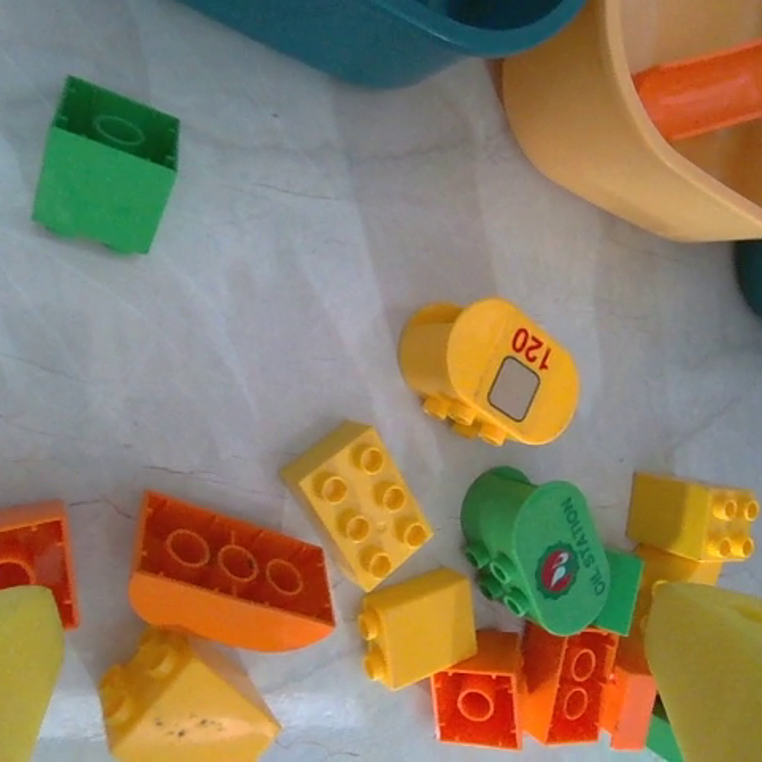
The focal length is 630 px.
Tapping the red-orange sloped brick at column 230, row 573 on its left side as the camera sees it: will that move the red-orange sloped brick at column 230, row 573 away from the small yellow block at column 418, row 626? no
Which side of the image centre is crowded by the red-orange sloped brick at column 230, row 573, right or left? left
